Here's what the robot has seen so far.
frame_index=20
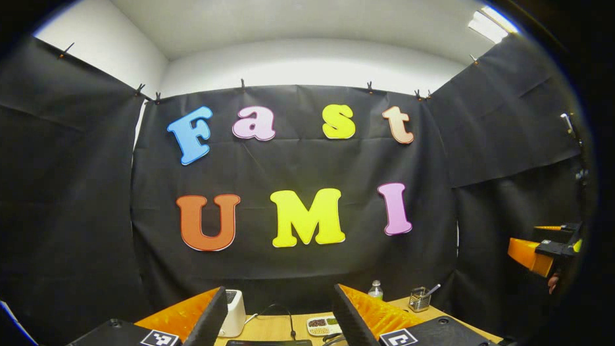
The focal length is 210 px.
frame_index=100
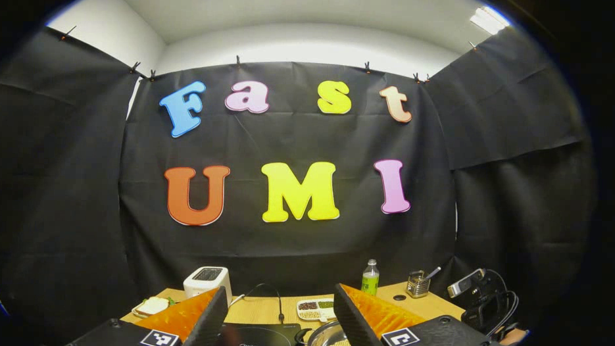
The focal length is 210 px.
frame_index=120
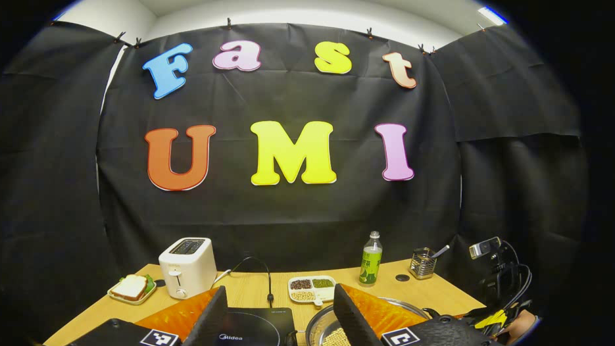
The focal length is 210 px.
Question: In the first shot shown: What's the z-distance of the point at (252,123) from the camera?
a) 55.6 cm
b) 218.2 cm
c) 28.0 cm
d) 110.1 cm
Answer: d

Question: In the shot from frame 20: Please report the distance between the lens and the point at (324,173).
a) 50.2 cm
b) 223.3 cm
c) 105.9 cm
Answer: c

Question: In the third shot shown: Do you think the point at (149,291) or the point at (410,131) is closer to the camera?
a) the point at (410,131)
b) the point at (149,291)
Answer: b

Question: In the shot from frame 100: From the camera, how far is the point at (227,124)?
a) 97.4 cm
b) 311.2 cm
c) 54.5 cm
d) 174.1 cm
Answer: a

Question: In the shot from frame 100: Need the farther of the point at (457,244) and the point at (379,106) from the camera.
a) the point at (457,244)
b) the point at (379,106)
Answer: b

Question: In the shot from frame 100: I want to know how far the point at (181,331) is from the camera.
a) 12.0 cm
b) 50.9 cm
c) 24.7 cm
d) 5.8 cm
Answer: d

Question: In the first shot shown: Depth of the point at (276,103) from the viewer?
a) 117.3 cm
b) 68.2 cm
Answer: a

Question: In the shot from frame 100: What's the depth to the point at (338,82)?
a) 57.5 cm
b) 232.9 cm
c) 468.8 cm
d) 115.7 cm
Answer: d

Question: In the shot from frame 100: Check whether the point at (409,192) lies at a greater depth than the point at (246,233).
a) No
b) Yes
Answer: b

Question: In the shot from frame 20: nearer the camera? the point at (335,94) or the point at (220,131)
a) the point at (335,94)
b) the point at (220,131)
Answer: b

